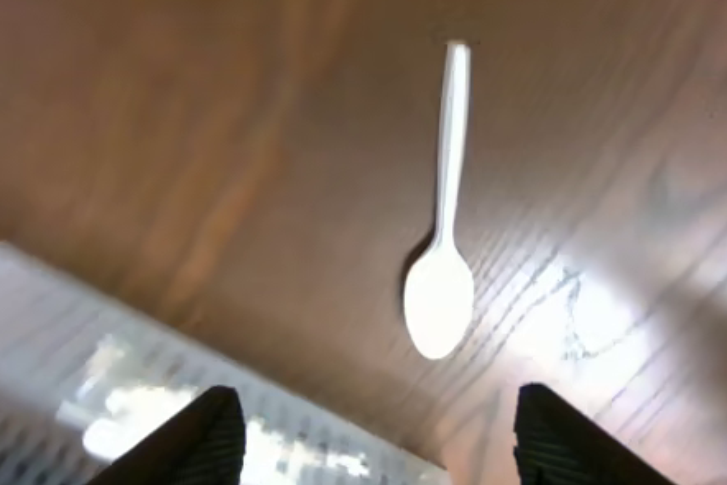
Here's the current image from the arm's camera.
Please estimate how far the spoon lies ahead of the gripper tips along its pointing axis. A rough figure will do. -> 191 millimeters
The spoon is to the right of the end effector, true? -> yes
